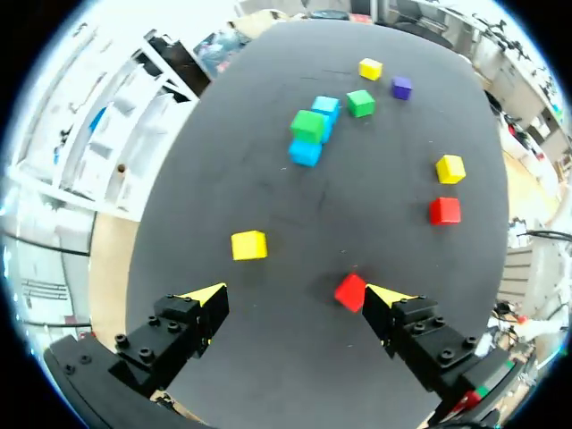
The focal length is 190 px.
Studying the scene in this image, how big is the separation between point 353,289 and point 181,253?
261 millimetres

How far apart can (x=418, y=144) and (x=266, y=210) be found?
245 millimetres

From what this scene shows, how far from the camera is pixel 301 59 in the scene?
30.7 cm

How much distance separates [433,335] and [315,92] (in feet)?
1.148

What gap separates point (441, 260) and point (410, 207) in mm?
84

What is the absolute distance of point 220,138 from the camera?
294mm

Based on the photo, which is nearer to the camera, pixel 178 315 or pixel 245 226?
pixel 178 315

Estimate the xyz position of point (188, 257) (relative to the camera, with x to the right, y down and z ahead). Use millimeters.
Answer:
(-169, 63, 260)

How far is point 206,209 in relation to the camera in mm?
269

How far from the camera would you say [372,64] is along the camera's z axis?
0.755 ft

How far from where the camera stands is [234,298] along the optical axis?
9.15 inches

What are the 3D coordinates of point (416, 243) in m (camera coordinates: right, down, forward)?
(0.152, 0.031, 0.198)

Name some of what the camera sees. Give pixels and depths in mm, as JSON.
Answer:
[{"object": "red cube", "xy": [349, 290], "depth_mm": 179}]

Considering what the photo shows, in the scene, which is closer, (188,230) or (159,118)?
(188,230)

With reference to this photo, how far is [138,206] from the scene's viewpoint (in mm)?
1113

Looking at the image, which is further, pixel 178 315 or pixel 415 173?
pixel 415 173

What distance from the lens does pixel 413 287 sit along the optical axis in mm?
187

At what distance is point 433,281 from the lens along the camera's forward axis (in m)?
0.182
